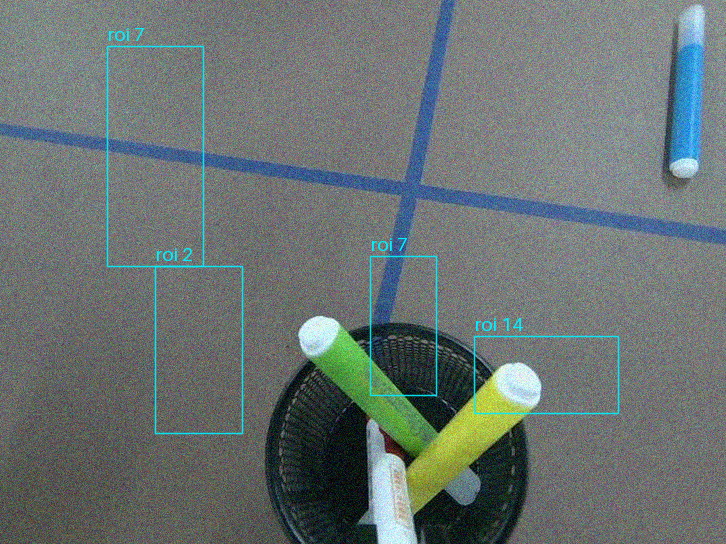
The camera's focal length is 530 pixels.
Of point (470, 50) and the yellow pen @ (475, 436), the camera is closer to the yellow pen @ (475, 436).
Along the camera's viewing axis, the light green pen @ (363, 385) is 16.8 centimeters out.
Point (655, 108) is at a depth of 34.0 centimeters.
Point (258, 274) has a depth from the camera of 31.9 centimeters.
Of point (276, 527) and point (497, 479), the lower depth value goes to point (497, 479).
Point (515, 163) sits 33.3 centimeters from the camera.
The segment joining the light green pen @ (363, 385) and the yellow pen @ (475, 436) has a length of 3.8 centimeters.
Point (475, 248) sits 31.3 centimeters from the camera.
